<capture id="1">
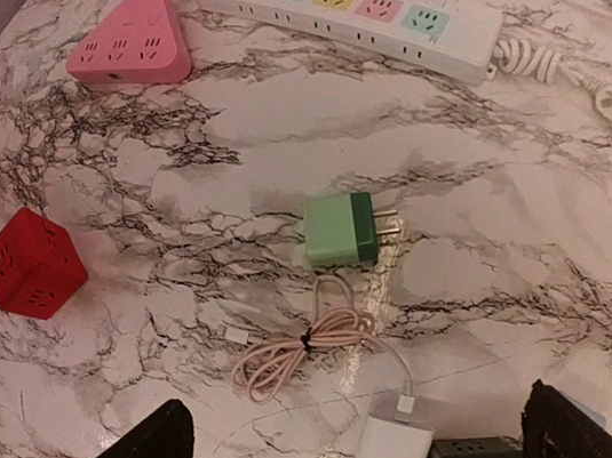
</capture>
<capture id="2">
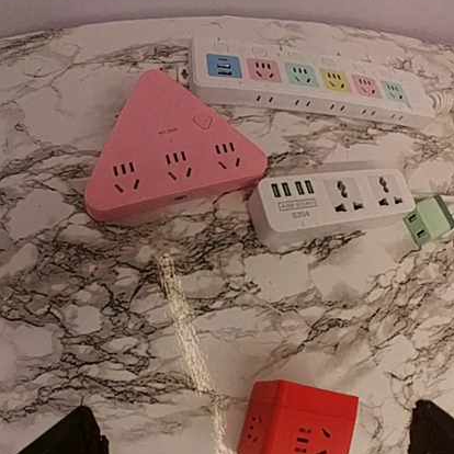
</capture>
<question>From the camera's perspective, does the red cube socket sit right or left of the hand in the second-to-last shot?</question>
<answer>left</answer>
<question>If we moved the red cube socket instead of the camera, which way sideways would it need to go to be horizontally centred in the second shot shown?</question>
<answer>left</answer>
